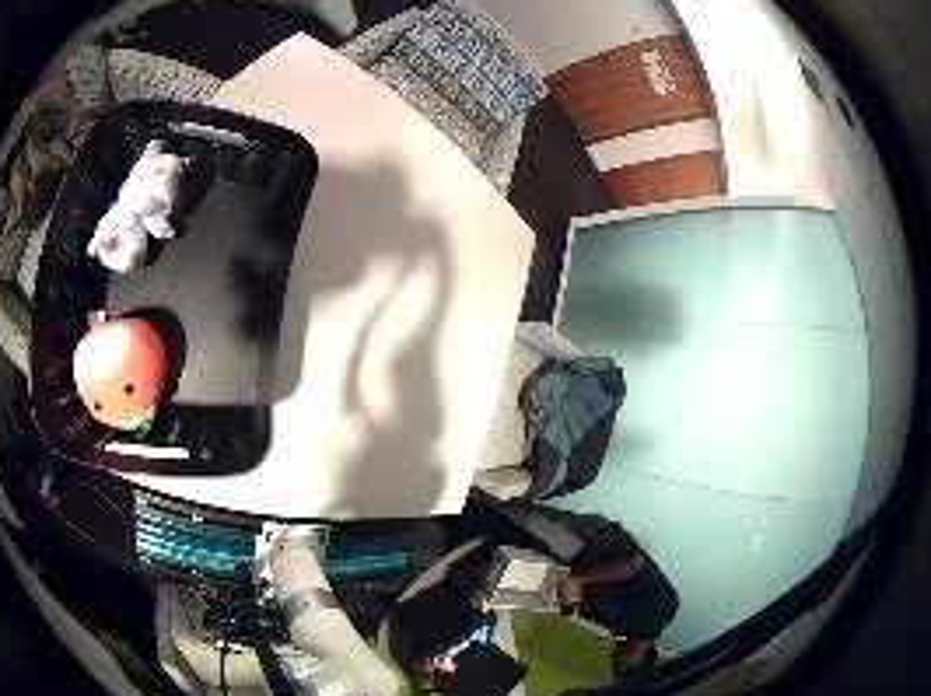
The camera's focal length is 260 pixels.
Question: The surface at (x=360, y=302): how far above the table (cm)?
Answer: 0.0 cm

